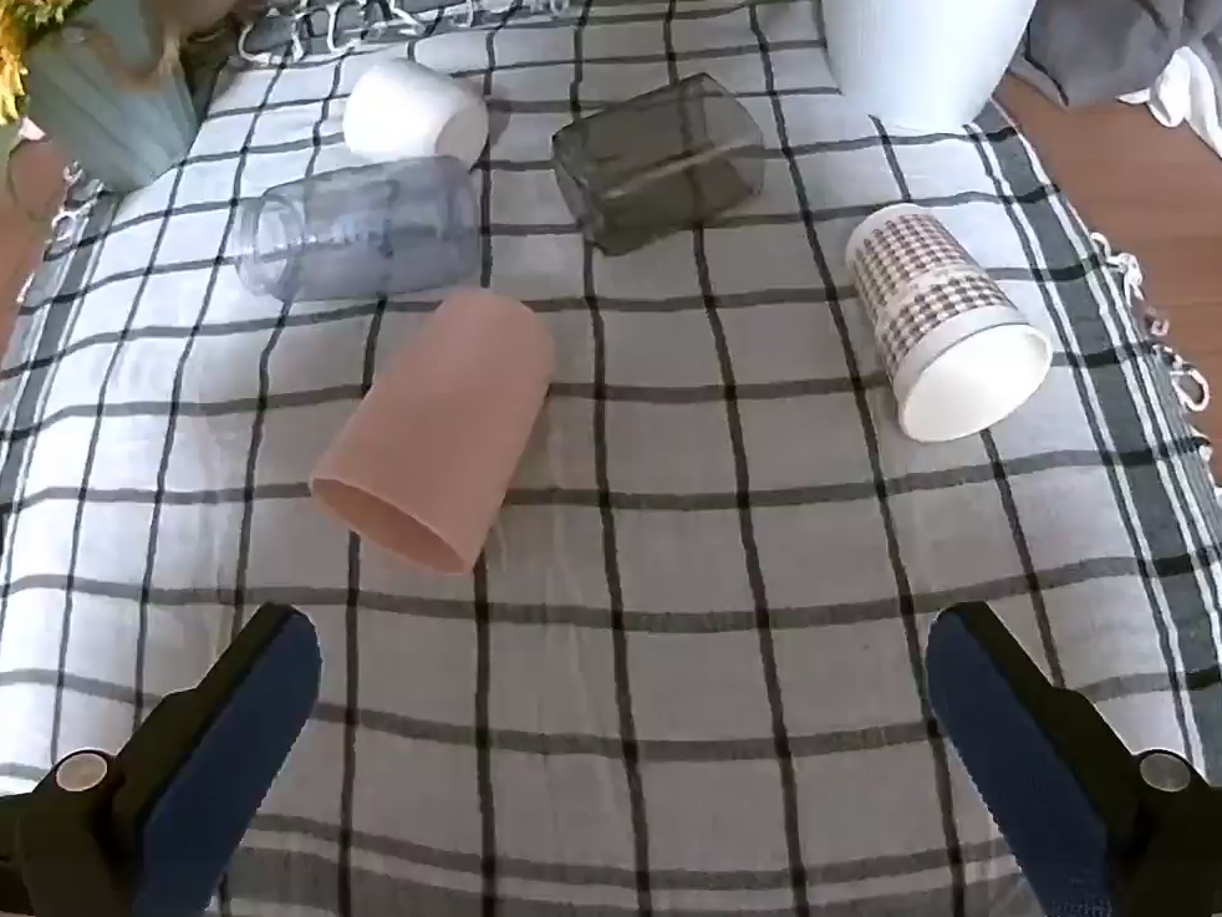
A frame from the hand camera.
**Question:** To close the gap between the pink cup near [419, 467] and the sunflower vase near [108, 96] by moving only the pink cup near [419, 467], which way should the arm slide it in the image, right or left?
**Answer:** left

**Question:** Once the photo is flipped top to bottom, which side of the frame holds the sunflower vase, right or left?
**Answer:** left

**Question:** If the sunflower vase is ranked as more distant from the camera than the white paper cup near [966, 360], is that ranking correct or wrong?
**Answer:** correct

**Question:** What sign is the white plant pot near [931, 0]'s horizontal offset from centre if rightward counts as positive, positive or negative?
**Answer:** positive

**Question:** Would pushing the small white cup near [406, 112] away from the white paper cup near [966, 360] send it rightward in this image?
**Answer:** no

